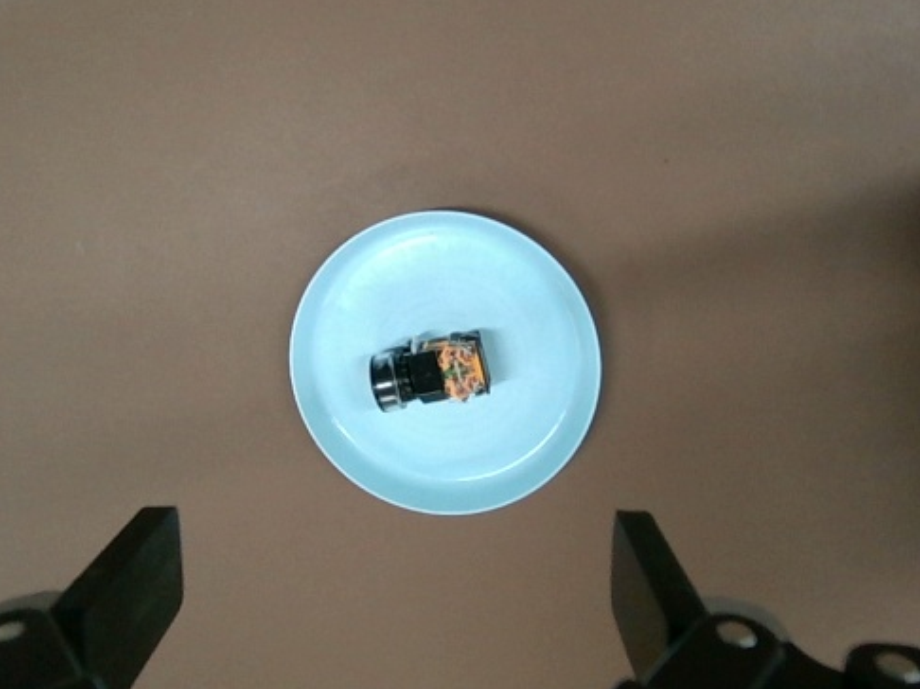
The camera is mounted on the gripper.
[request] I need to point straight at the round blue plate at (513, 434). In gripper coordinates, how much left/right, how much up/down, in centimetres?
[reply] 5.3 centimetres to the right and 6.1 centimetres down.
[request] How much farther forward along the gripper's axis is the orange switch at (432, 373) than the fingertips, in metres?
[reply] 0.254 metres.
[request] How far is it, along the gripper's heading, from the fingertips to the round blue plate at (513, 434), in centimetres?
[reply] 28.0 centimetres.
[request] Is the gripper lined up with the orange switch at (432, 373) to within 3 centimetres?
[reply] Yes.
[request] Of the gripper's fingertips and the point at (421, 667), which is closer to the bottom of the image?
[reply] The point at (421, 667).
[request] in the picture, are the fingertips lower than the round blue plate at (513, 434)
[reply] Yes.
